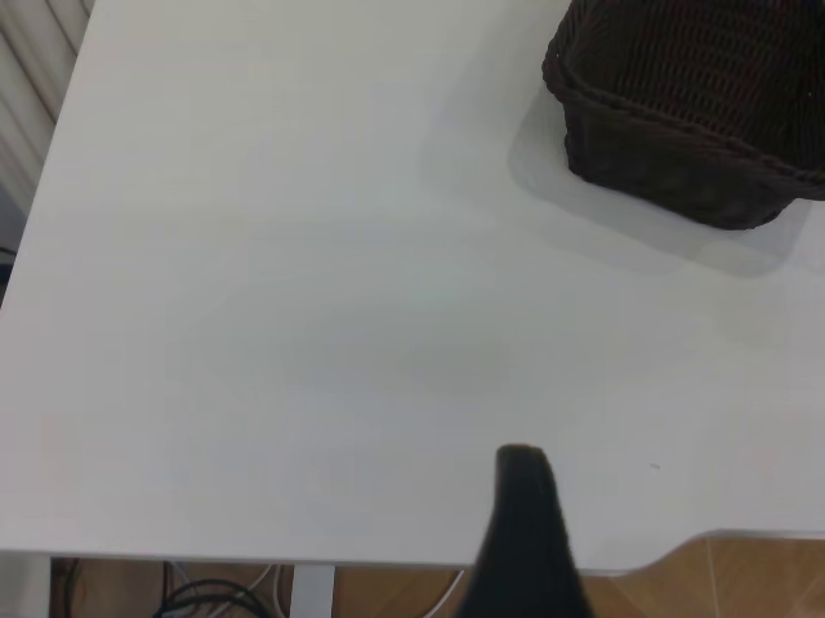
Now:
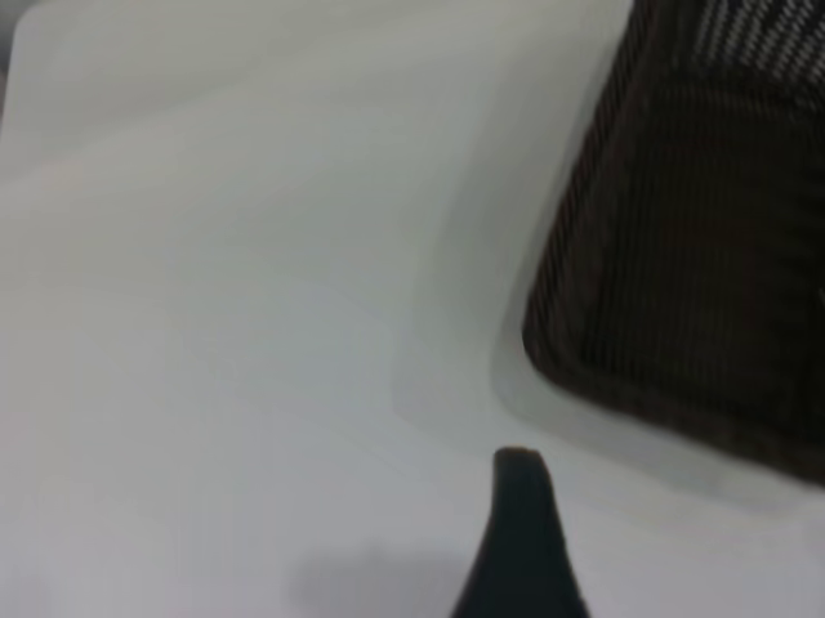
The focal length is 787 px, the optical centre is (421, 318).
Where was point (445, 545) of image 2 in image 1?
[458, 284]
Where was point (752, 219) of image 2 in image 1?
[748, 62]
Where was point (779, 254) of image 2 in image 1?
[769, 89]
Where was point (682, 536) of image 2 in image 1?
[668, 294]
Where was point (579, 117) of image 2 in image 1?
out of view
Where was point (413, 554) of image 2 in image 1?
[430, 288]
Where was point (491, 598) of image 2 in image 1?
on the gripper
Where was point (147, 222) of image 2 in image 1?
[226, 25]
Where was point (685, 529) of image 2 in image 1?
[670, 289]
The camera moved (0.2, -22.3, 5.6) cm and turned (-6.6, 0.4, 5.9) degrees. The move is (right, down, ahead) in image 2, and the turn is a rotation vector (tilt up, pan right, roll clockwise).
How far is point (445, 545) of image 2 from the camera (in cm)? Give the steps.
Same point in image 1: (458, 284)
Lens distortion: small
With the camera's turn undone = (458, 284) rotated by (6.6, -0.4, -5.9) degrees = (444, 189)
Shift in y = 189 - 545 = -356 px
Pixels from centre = 189 - 318 = -129 px
Depth = (focal length * move down - pixels from centre * move ahead) / shift = (787 * (-22.3) - (-129) * 5.6) / (-356) = (-17550.1 - (-722.4)) / (-356) = -16827.7 / (-356) = 47.3 cm
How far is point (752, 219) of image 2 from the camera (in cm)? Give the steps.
Same point in image 1: (748, 62)
Lens distortion: small
With the camera's turn undone = (748, 62) rotated by (6.6, -0.4, -5.9) degrees = (723, -76)
Shift in y = -76 - 219 = -295 px
Pixels from centre = -76 - 318 = -394 px
Depth = (focal length * move down - pixels from centre * move ahead) / shift = (787 * (-22.3) - (-394) * 5.6) / (-295) = (-17550.1 - (-2206.4)) / (-295) = -15343.7 / (-295) = 52.0 cm
